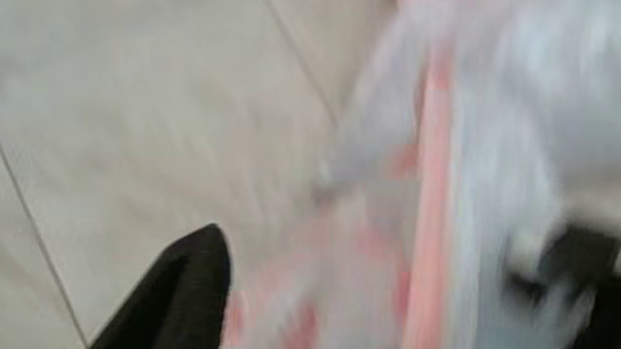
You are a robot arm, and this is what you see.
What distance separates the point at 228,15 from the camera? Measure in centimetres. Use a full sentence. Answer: The camera is separated from the point at 228,15 by 84 cm.
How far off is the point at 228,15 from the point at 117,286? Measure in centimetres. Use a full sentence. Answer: A string stretched from the point at 117,286 to the point at 228,15 would measure 32 cm.
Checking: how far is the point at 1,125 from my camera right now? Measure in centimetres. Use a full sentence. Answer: Seen from the camera, the point at 1,125 lies at a depth of 77 cm.
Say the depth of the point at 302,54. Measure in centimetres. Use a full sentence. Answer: The point at 302,54 lies at roughly 82 cm from the camera.
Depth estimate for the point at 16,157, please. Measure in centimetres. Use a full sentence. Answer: The camera sees the point at 16,157 at a depth of 75 cm.
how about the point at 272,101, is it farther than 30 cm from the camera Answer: Yep
